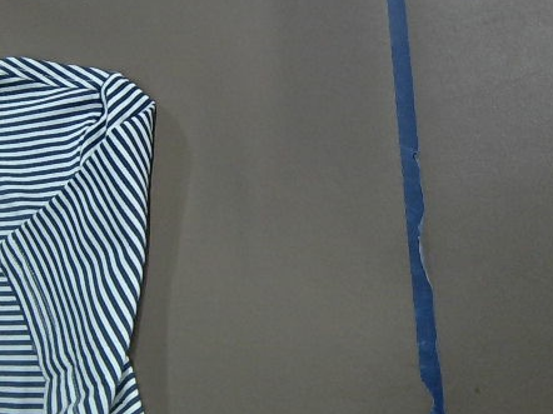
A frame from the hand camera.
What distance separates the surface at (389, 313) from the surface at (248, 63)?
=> Estimated: 17.0 centimeters.
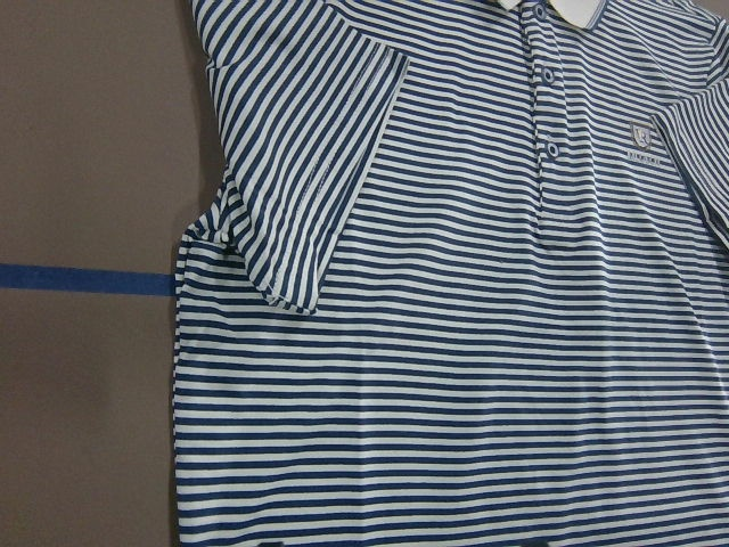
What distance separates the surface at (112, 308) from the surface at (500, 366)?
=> Estimated: 20.2 centimeters.
